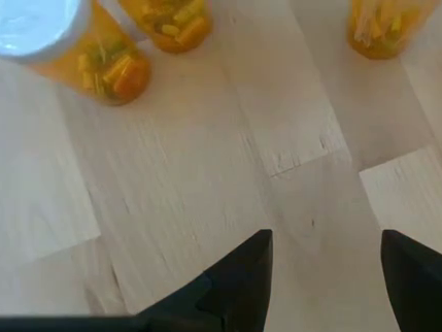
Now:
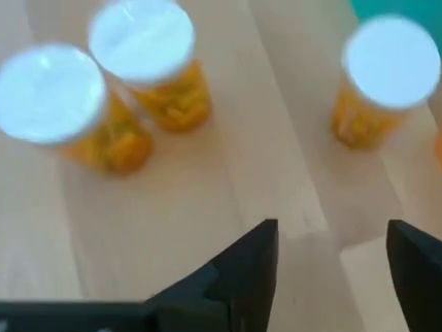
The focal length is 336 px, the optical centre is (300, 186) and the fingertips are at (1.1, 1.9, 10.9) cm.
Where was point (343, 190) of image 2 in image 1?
[362, 106]
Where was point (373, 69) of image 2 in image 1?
out of view
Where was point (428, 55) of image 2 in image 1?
out of view
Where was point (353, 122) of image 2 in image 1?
[370, 23]
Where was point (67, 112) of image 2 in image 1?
[45, 20]
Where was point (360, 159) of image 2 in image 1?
[379, 69]
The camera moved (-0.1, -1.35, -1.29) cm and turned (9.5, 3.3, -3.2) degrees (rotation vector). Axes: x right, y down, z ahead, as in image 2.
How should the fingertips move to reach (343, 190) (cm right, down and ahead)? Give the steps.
In image 1: (362, 106)
Lens distortion: small
With the camera's turn undone = (362, 106) rotated by (-9.5, -3.3, 3.2) degrees = (344, 166)
Disparity in y = 166 - 190 = -24 px
Pixels from centre = 166 - 186 = -20 px
Depth = (focal length * move down - pixels from centre * move ahead) / disparity = (336 * (-1.35) - (-20) * (-1.29)) / (-24) = (-453.6 - 25.8) / (-24) = -479.4 / (-24) = 20.0 cm
Right of the camera = (x - centre x) * depth / focal length = (343 - 300) * 20.0 / 336 = 2.6 cm
Down from the camera = (y - centre y) * depth / focal length = (190 - 186) * 20.0 / 336 = 0.2 cm
From the fingertips = (right, down, depth) - fingertips = (2.6, 0.2, 20.0) - (1.1, 1.9, 10.9) = (1.5, -1.7, 9.1) cm
Would closing now pinch that exact spot? no
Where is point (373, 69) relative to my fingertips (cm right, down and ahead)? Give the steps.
In image 1: out of view, so can't triangulate
Depth ≈ 14.7 cm
Right of the camera = (x - centre x) * depth / focal length = (373 - 300) * 14.7 / 336 = 3.2 cm
Down from the camera = (y - centre y) * depth / focal length = (69 - 186) * 14.7 / 336 = -5.1 cm
From the fingertips = (right, down, depth) - fingertips = (3.2, -5.1, 14.7) - (1.1, 1.9, 10.9) = (2.1, -7.0, 3.8) cm
Would closing now pinch that exact spot? no
